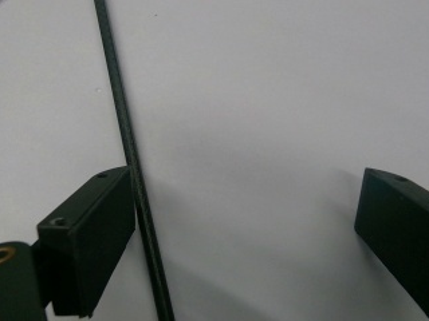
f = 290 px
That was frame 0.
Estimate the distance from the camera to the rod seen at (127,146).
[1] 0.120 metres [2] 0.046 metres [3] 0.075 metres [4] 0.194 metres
[1]
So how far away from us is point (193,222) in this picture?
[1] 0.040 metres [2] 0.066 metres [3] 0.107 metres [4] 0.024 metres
[3]
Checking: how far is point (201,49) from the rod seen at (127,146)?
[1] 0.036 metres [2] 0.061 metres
[2]
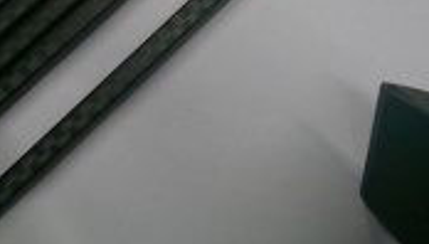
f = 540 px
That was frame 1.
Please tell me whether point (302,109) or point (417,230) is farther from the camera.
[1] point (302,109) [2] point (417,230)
[1]
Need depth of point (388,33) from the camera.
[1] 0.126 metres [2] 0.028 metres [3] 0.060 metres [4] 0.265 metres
[1]
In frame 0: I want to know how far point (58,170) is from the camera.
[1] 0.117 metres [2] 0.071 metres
[1]
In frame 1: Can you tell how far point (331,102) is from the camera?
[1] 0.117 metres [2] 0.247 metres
[1]
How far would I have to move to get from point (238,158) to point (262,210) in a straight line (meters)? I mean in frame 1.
0.011 metres.
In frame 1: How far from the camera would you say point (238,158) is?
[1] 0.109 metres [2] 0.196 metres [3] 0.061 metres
[1]
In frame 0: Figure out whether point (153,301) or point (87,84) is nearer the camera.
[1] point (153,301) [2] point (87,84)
[1]
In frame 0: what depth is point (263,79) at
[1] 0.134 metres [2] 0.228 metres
[1]
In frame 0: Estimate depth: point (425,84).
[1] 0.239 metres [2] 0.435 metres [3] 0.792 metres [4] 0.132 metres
[4]
